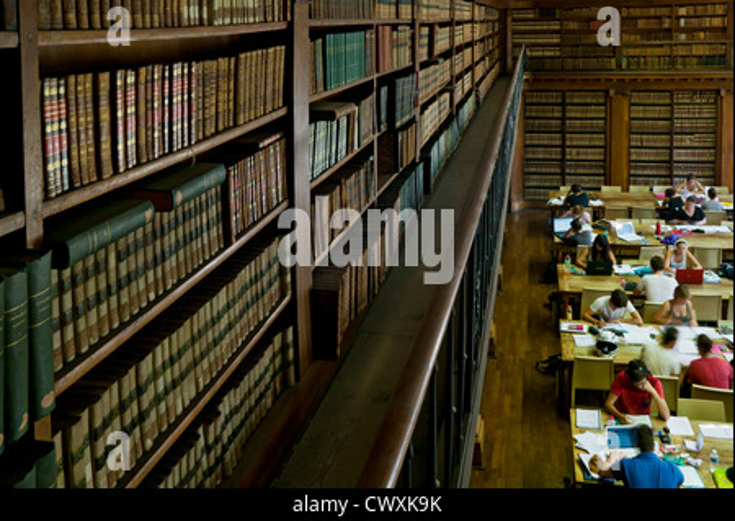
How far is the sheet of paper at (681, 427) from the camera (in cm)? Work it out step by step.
Edge pixels: (666, 426), (691, 426)
Physical size ≈ 15.1 cm
Size in pixels = 691 - 666 = 25 px
Focal length ≈ 840 px
Depth = focal length · physical size / size in pixels = 840 · 15.1 / 25 = 507.4 cm
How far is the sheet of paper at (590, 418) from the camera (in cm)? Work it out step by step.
Edge pixels: (575, 418), (601, 418)
Physical size ≈ 15.8 cm
Size in pixels = 601 - 575 = 26 px
Depth = focal length · physical size / size in pixels = 840 · 15.8 / 26 = 510.5 cm
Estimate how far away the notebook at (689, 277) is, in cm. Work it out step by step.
Edge pixels: (675, 277), (703, 276)
Physical size ≈ 24.4 cm
Size in pixels = √((703 - 675)² + (277 - 276)²) = 28 px
Depth = focal length · physical size / size in pixels = 840 · 24.4 / 28 = 732.0 cm
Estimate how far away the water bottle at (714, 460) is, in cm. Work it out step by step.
Edge pixels: (714, 448), (713, 472)
Physical size ≈ 12.7 cm
Size in pixels = √((714 - 713)² + (472 - 448)²) = 24 px
Depth = focal length · physical size / size in pixels = 840 · 12.7 / 24 = 444.5 cm
